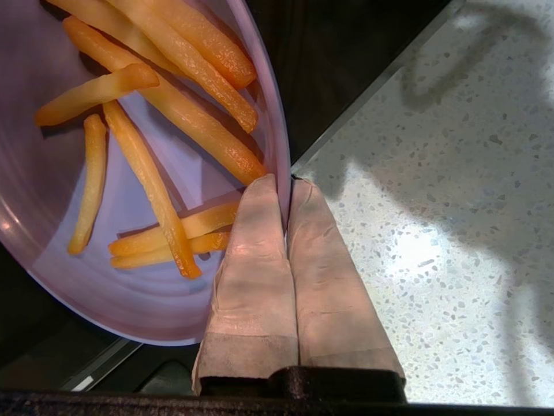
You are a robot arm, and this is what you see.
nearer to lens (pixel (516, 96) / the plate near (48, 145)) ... pixel (516, 96)
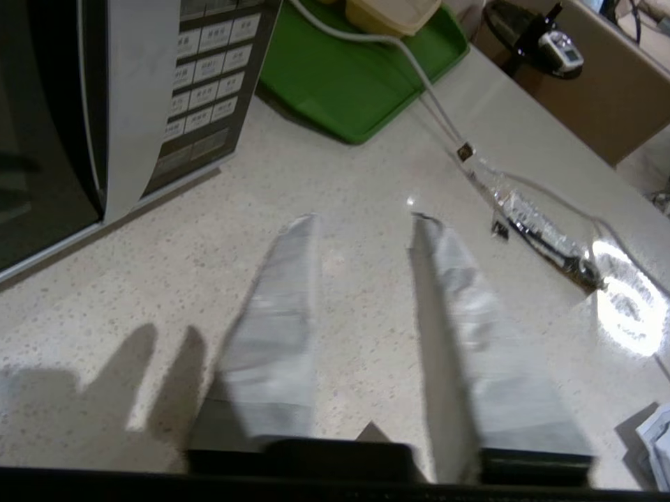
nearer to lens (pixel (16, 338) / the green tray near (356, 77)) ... pixel (16, 338)
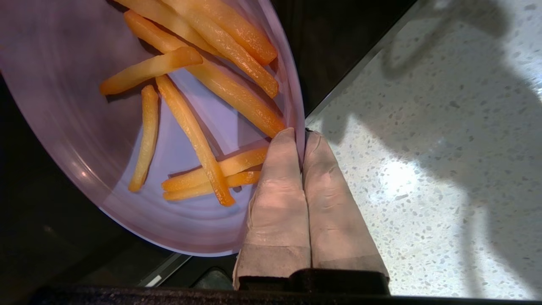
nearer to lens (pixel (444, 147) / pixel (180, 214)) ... pixel (444, 147)
